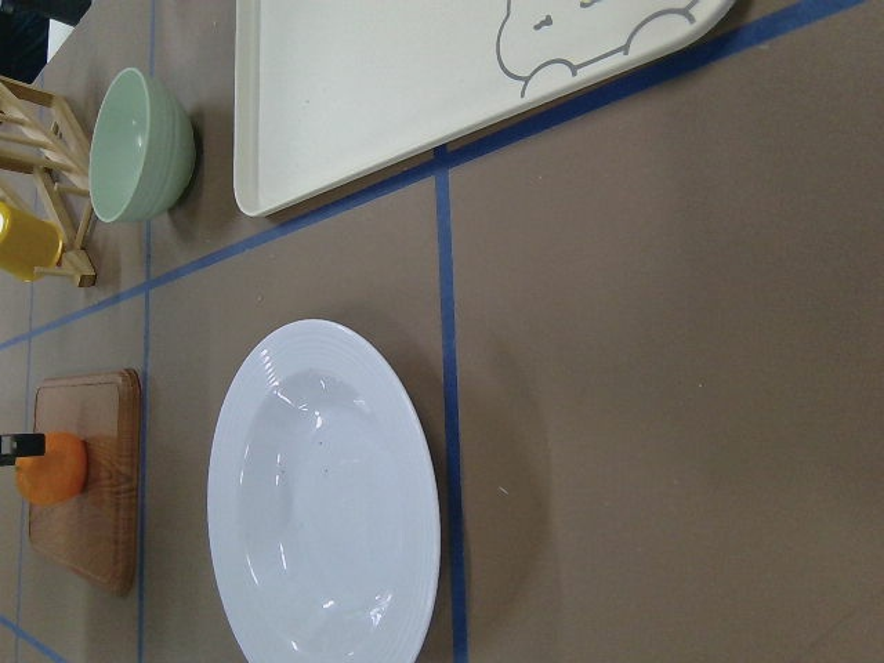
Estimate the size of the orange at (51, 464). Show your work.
Physical size ≈ 7.2 cm
Edges: (51, 433), (51, 503)
Apparent size = 503 - 433 = 70 px
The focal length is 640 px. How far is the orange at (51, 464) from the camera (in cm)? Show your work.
Depth = focal length * physical size / apparent size = 640 * 7.2 / 70 = 65.8 cm
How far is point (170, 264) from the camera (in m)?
0.597
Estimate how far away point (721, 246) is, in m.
0.250
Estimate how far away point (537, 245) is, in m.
0.310
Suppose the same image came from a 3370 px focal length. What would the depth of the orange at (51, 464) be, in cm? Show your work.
Depth = focal length * physical size / apparent size = 3370 * 7.2 / 70 = 346.6 cm
